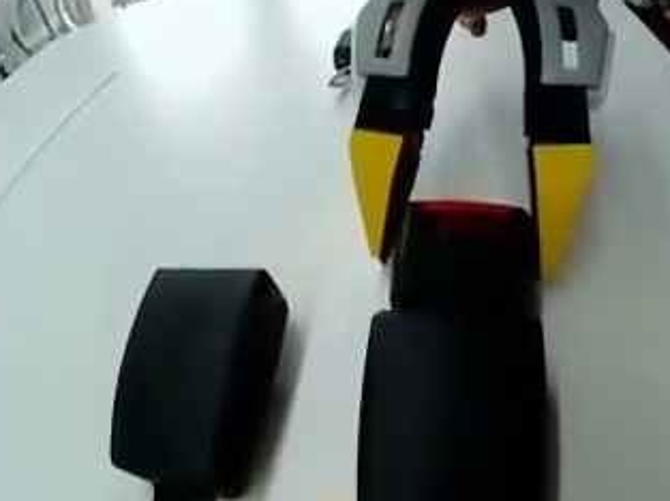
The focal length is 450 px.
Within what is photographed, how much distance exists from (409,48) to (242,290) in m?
0.108

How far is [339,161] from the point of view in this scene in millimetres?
235

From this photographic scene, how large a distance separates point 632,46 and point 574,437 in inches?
14.01

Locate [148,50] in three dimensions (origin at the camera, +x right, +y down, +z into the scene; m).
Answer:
(-0.234, -0.238, 0.476)

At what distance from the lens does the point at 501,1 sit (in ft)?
0.613

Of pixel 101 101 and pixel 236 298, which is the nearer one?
pixel 236 298

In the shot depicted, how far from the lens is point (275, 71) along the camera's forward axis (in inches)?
13.20

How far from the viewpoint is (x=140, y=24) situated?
0.608 m

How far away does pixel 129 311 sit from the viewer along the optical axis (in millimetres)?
194

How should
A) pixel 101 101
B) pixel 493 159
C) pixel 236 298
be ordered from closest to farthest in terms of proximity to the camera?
pixel 236 298 < pixel 493 159 < pixel 101 101

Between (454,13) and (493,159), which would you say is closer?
(454,13)

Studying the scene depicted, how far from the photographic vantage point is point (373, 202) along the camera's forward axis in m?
0.170

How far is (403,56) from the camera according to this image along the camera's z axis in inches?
6.42

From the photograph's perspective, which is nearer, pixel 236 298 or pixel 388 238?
pixel 236 298

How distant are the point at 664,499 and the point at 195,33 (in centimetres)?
57.0

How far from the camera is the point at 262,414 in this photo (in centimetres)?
14.7

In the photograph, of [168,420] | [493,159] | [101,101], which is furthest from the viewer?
[101,101]

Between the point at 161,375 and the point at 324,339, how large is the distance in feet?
0.198

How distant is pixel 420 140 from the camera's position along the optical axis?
0.180m

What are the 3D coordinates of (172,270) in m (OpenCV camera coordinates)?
(-0.061, 0.006, 0.161)

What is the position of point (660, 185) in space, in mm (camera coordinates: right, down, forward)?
(161, -38, 185)

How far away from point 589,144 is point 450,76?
16.9cm

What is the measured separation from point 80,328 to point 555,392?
20.8 centimetres
